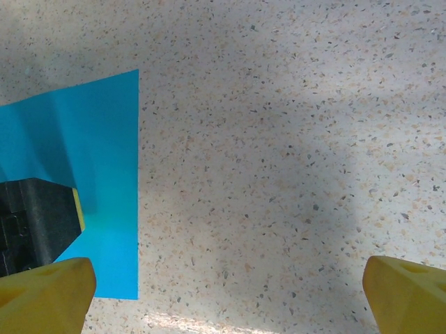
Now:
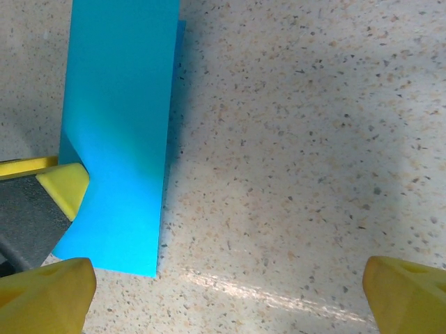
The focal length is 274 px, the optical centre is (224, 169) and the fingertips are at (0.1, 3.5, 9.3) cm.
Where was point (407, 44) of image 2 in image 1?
[331, 94]
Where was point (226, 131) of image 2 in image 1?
[192, 158]
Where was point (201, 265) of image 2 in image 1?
[166, 282]
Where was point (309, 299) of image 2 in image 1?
[264, 307]
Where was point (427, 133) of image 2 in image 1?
[349, 160]
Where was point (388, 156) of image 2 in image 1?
[323, 178]
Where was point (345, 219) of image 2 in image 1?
[292, 232]
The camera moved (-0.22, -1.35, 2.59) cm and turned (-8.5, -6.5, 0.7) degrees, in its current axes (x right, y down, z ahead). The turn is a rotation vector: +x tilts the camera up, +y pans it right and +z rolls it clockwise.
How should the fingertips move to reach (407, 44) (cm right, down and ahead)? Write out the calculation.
Match in image 1: (331, 94)
Lens distortion: small
With the camera's turn undone = (331, 94) rotated by (8.5, 6.5, -0.7) degrees = (375, 41)
Shift in x = 375 - 407 = -32 px
Pixels from centre = 375 - 224 = 151 px
Depth = (focal length * move right - pixels from centre * move ahead) / shift = (274 * (-0.22) - 151 * 2.59) / (-32) = (-60.28 - 391.09) / (-32) = -451.37 / (-32) = 14.1 cm
Right of the camera ~ 9.6 cm
Down from the camera ~ -6.5 cm
From the fingertips = (right, down, depth) - fingertips = (9.6, -6.5, 14.1) - (0.1, 3.5, 9.3) = (9.5, -10.0, 4.8) cm
Between the fingers? no
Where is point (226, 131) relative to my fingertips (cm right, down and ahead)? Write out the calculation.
Match in image 1: (192, 158)
Lens distortion: small, but the parallax is too slight for a reliable depth
Depth by eye ~ 18.4 cm
Right of the camera = (x - centre x) * depth / focal length = (226 - 224) * 18.4 / 274 = 0.1 cm
Down from the camera = (y - centre y) * depth / focal length = (131 - 169) * 18.4 / 274 = -2.6 cm
From the fingertips = (right, down, depth) - fingertips = (0.1, -2.6, 18.4) - (0.1, 3.5, 9.3) = (0.0, -6.1, 9.1) cm
Between the fingers? no
